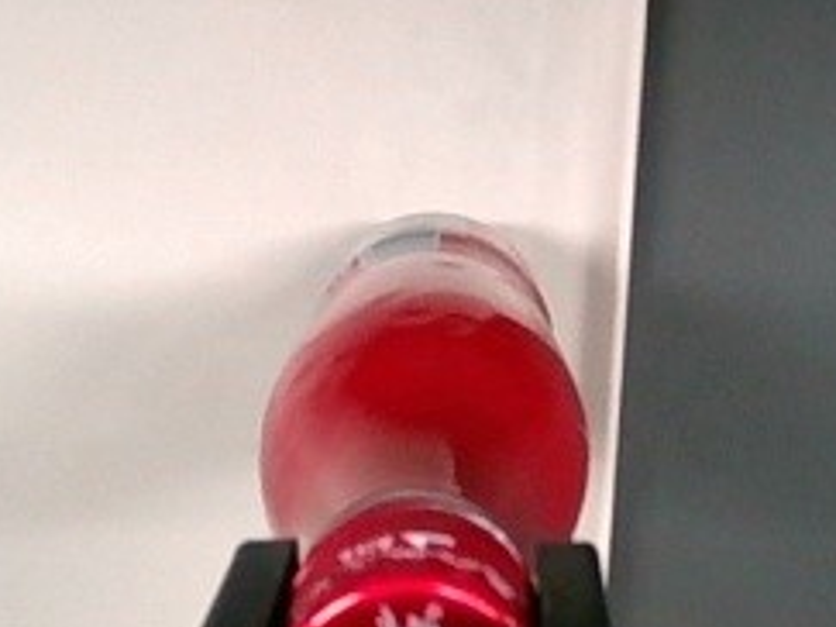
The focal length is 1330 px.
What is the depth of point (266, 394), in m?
0.340
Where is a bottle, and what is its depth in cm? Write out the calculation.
Position in the image: (424, 435)
Opposite edges: (270, 515), (576, 515)
Apparent size = 576 - 270 = 306 px
Physical size ~ 4.1 cm
Distance from the camera = focal length * physical size / apparent size = 1330 * 4.1 / 306 = 17.8 cm
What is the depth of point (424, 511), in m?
0.133
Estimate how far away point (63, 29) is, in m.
0.334
